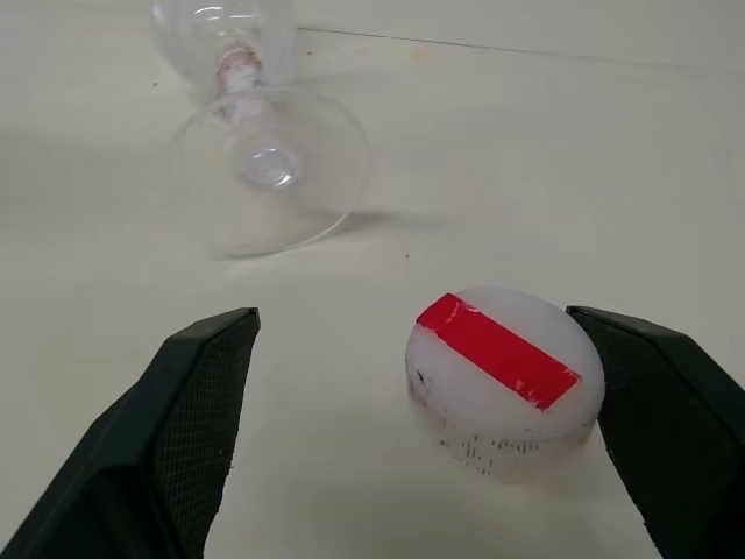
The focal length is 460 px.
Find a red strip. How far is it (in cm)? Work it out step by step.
Pixel: (506, 367)
Edge pixels: (433, 304), (563, 395)
Size in pixels = √((563 − 433)² + (395 − 304)²) = 159 px
Physical size ≈ 2.7 cm
Depth = focal length × physical size / size in pixels = 460 × 2.7 / 159 = 7.8 cm
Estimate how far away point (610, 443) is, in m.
0.086
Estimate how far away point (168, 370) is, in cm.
6.8
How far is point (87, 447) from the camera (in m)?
0.058
